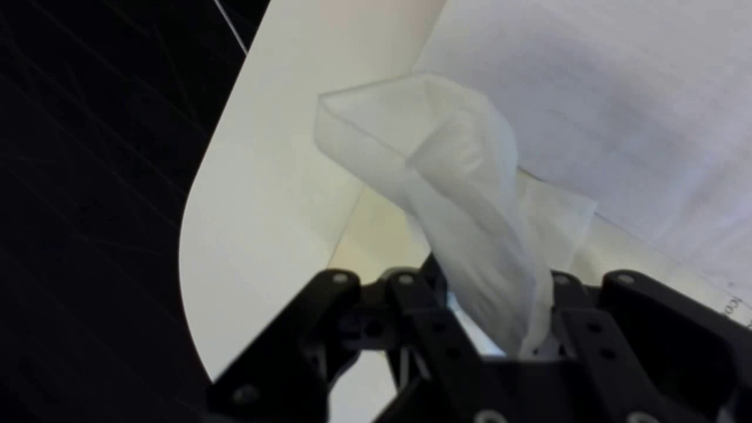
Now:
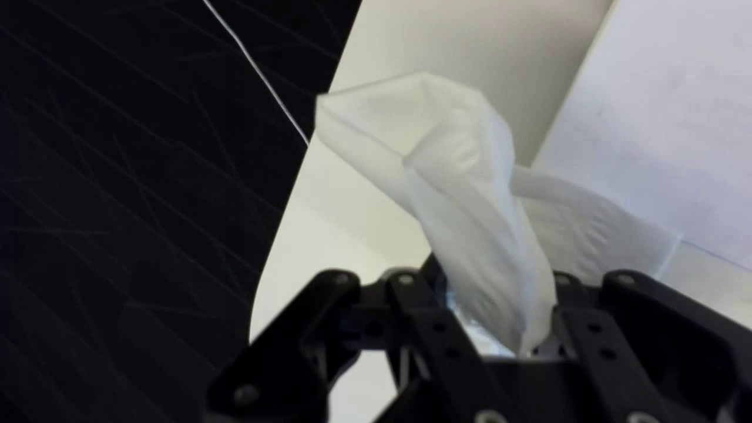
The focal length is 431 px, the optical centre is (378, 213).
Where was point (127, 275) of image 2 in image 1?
[74, 207]
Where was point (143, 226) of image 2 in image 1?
[93, 159]
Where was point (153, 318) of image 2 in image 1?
[99, 253]
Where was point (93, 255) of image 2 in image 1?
[37, 183]
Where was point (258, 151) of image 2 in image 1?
[218, 94]
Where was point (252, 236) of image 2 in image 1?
hidden
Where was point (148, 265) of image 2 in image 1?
[96, 199]
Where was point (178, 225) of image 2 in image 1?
[130, 161]
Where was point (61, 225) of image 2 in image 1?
[4, 150]
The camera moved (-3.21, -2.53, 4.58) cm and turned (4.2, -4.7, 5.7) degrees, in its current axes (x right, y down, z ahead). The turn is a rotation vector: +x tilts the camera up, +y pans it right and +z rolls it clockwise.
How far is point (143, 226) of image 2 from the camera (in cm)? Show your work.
Match in image 1: (93, 159)
Lens distortion: small
With the camera's turn undone = (93, 159) rotated by (-4.2, 4.7, -5.7) degrees = (140, 218)
Shift in y = 218 - 226 = -8 px, too small to triangulate
Depth ≈ 132.2 cm
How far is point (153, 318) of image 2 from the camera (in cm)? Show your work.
Match in image 1: (99, 253)
Lens distortion: small
With the camera's turn undone = (99, 253) rotated by (-4.2, 4.7, -5.7) degrees = (150, 307)
Shift in y = 307 - 318 = -11 px
Pixels from centre = 307 - 213 = 94 px
Depth = (focal length · move down - pixels from centre · move ahead) / shift = (431 · (-2.53) - 94 · 4.58) / (-11) = (-1090.43 - 430.52) / (-11) = -1520.95 / (-11) = 138.3 cm
